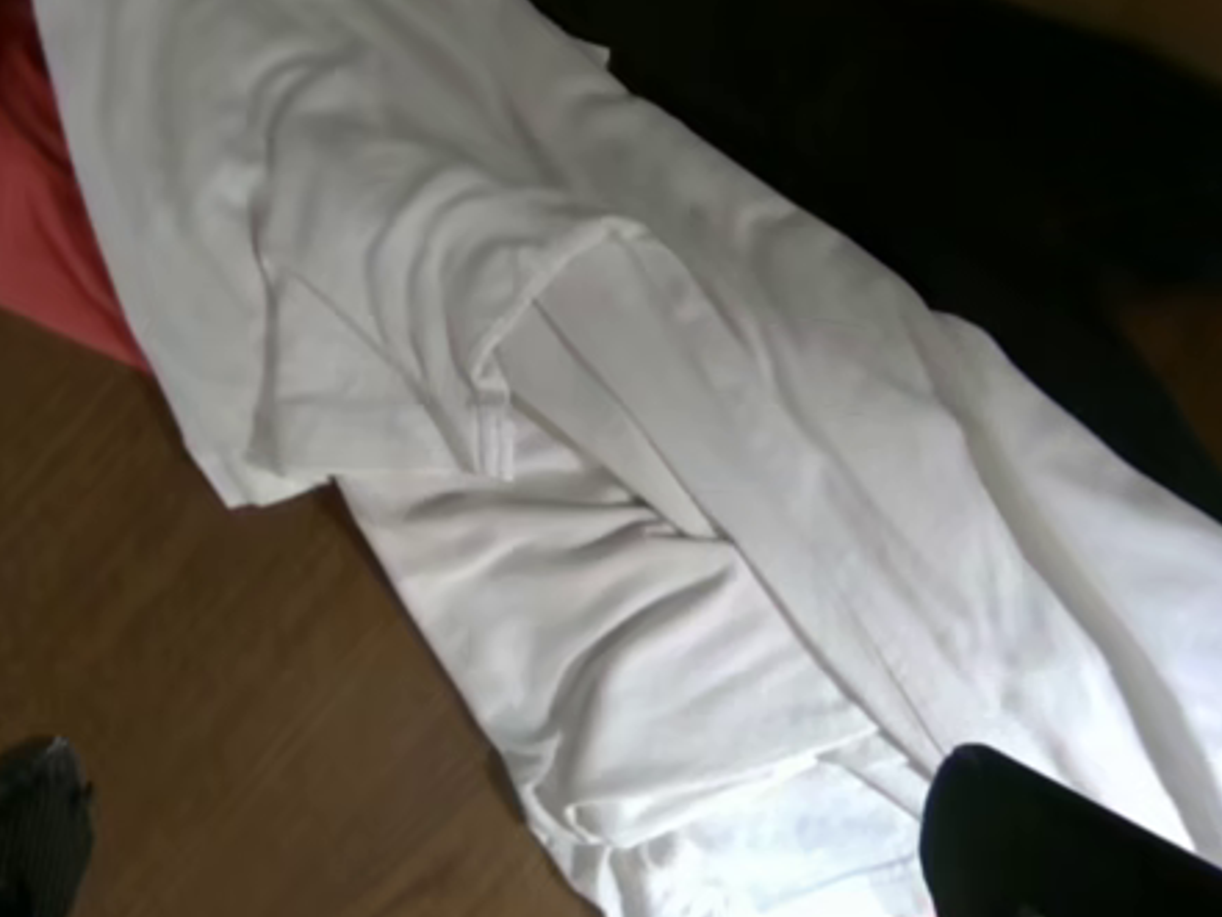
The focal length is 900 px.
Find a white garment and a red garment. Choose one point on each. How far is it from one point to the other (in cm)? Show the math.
White garment: pixel (780, 566), depth: about 27.9 cm
Red garment: pixel (9, 250), depth: about 28.8 cm
Difference across the image: about 26.5 cm
Depth difference = 28.8 - 27.9 = 0.9 cm
Total distance = sqrt(difference across the image^2 + depth difference^2) = sqrt(26.5^2 + 0.9^2) = 26.5 cm
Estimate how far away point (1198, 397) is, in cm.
34.2
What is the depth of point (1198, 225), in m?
0.341
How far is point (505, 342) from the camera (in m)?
0.275
